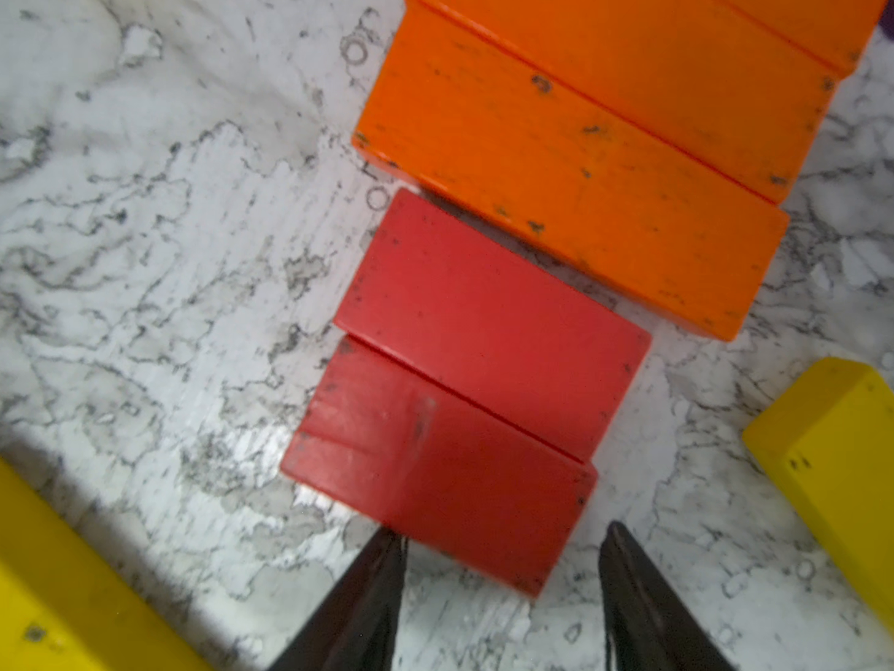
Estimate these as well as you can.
Suppose wrapping paper unrolled sideways across the frame reached the orange bar at (468,121) first and the yellow bar at (836,444) second. Which edge, left or right, did it start at?
left

If the yellow bar at (836,444) tows the red block at (448,303) behind it, which way is the pair heading in the image, right or left?
right

